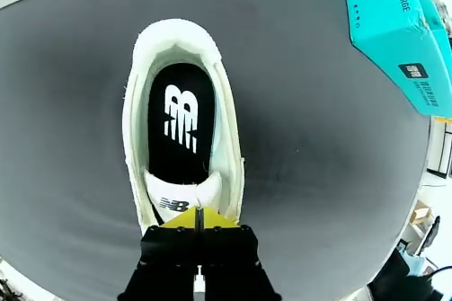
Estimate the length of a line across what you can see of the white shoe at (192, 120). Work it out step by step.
Real size ≈ 7.6 cm
Edges: (122, 131), (234, 115)
Apparent size = √((234 − 122)² + (131 − 115)²) = 113 px
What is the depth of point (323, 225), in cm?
24.7
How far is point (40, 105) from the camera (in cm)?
18.5
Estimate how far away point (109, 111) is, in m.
0.195
